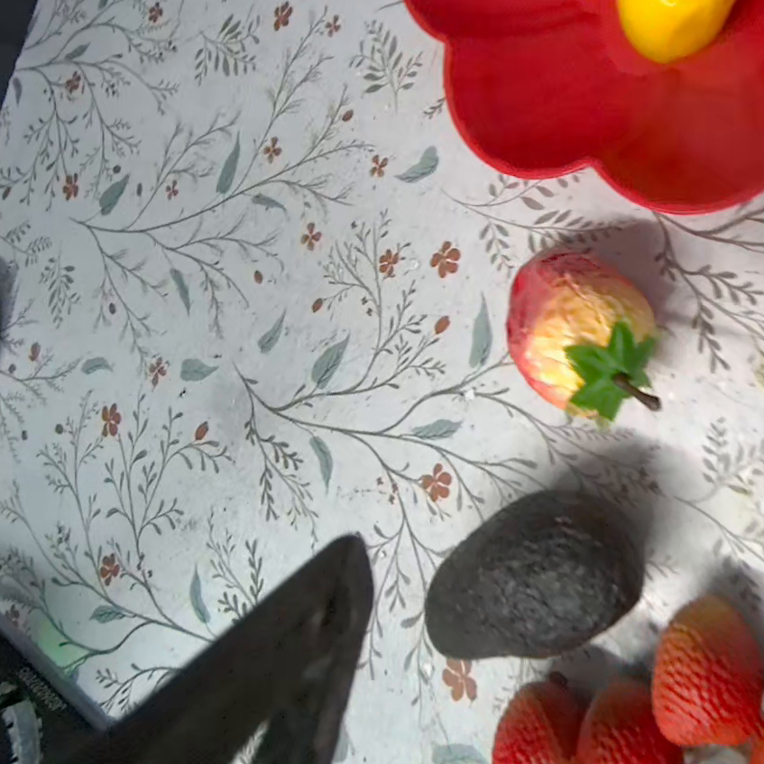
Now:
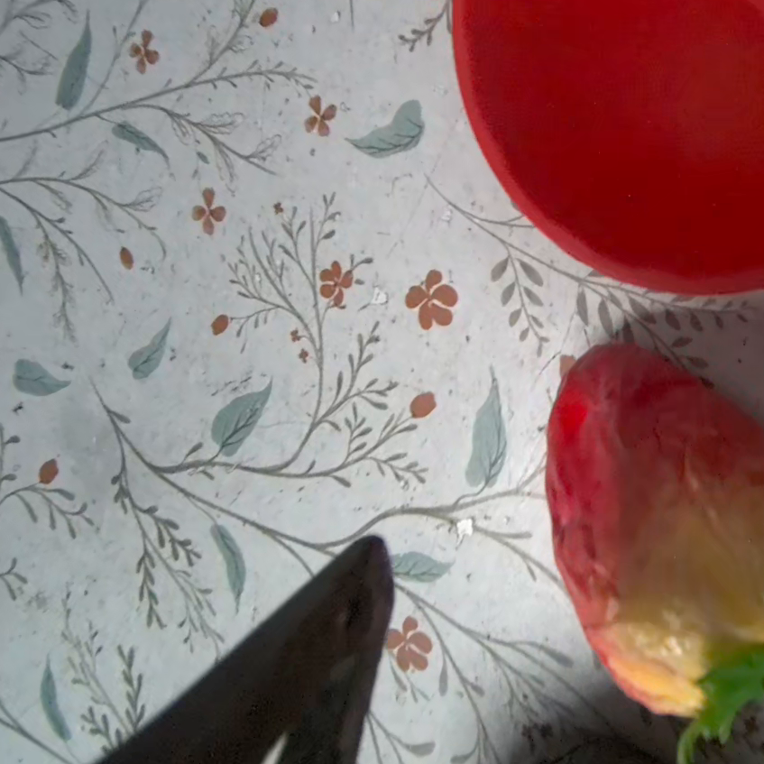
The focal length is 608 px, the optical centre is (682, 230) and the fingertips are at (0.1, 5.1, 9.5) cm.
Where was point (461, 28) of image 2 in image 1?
[449, 89]
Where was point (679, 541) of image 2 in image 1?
[557, 300]
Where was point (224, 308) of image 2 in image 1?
[319, 294]
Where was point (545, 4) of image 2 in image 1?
[494, 70]
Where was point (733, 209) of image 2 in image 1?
[585, 147]
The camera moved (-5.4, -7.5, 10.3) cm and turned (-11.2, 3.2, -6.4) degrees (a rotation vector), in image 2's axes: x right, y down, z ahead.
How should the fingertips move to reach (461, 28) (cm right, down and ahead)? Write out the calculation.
Same point in image 1: (449, 89)
Lens distortion: small, but non-square pixels can throw off triangulation
Depth by eye ≈ 11.3 cm
Right of the camera ≈ -4.1 cm
Down from the camera ≈ -3.5 cm
From the fingertips = (right, down, depth) − fingertips = (-4.1, -3.5, 11.3) − (0.1, 5.1, 9.5) = (-4.2, -8.6, 1.8) cm
Between the fingers? no
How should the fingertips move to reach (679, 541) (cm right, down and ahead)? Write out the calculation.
Same point in image 1: (557, 300)
Lens distortion: small
Corrected for the turn = (557, 300) rotated by (11.2, -3.2, 6.4) degrees = (521, 165)
Disparity in y = 165 − 541 = -376 px
Pixels from centre = 165 − 230 = -65 px
Depth = (focal length × move down − pixels from centre × move ahead) / disparity = (608 × (-7.5) − (-65) × 10.3) / (-376) = (-4560 − (-669.5)) / (-376) = -3890.5 / (-376) = 10.3 cm
Right of the camera ≈ 0.0 cm
Down from the camera ≈ 4.9 cm
From the fingertips = (right, down, depth) − fingertips = (0.0, 4.9, 10.3) − (0.1, 5.1, 9.5) = (-0.1, -0.2, 0.8) cm
Between the fingers? maybe
